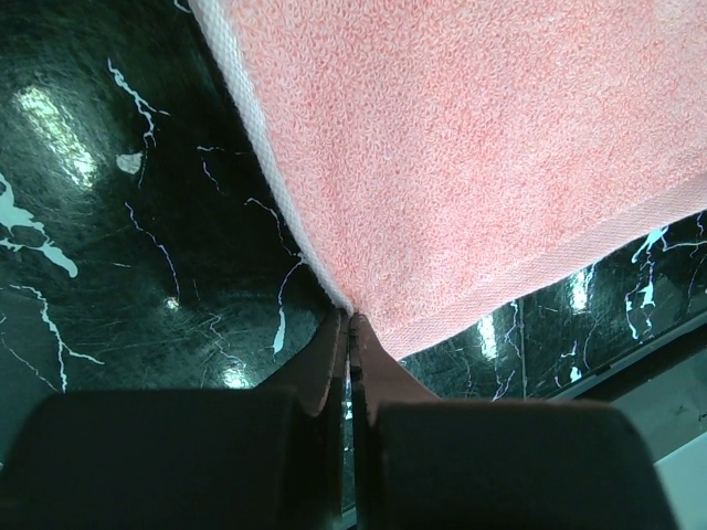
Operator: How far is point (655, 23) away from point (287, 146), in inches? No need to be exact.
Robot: 5 inches
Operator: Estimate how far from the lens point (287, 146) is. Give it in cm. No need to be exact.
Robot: Roughly 11 centimeters from the viewpoint.
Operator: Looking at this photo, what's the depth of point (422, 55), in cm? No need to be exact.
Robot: About 11 centimeters.
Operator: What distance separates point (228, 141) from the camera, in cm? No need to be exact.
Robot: About 11 centimeters from the camera.
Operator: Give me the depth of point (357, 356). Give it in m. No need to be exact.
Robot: 0.10 meters.
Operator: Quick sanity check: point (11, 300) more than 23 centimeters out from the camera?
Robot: no
